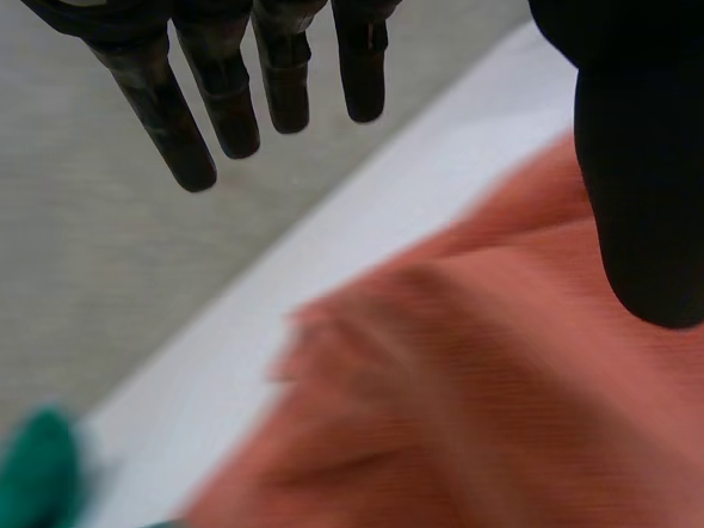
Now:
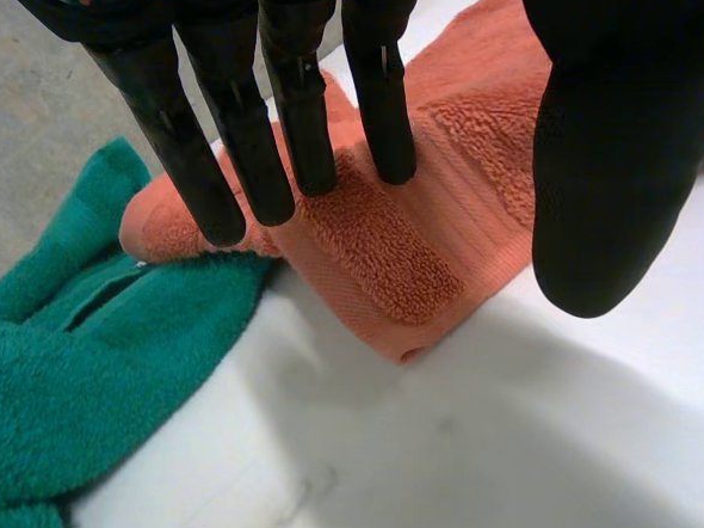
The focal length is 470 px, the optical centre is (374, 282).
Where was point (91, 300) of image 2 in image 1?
out of view
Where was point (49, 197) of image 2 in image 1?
out of view
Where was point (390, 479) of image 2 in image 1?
out of view
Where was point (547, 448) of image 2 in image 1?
out of view
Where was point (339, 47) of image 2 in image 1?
[291, 223]
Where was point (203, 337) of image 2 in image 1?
out of view
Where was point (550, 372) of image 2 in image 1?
out of view
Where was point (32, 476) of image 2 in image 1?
out of view
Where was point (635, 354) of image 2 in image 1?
out of view
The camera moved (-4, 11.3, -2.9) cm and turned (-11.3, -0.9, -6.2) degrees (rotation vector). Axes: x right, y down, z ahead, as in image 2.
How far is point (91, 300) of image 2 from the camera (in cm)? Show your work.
In image 1: out of view, so can't triangulate
Depth by eye: about 27.5 cm
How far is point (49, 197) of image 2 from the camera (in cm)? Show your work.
In image 1: out of view, so can't triangulate
Depth by eye: about 56.2 cm
